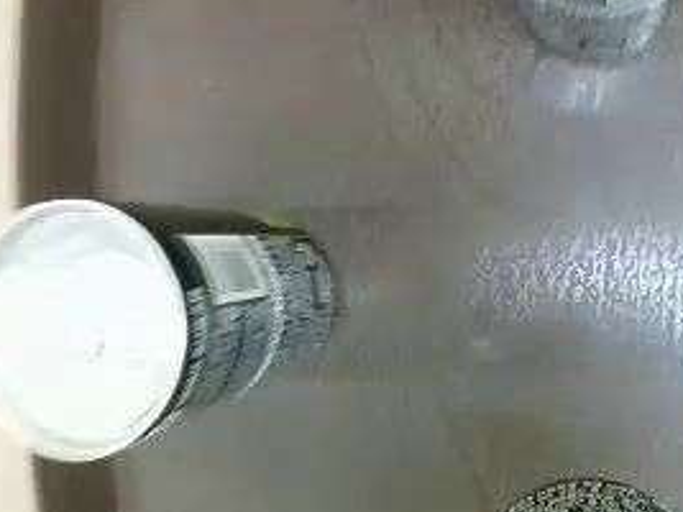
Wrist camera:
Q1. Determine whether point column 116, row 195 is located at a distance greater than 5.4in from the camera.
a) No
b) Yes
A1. b

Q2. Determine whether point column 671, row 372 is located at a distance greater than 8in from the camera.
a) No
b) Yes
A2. b

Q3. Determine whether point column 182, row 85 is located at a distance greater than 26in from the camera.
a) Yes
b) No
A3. b

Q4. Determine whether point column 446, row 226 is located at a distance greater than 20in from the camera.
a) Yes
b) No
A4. b

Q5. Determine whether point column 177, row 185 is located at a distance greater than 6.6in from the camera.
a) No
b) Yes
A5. b

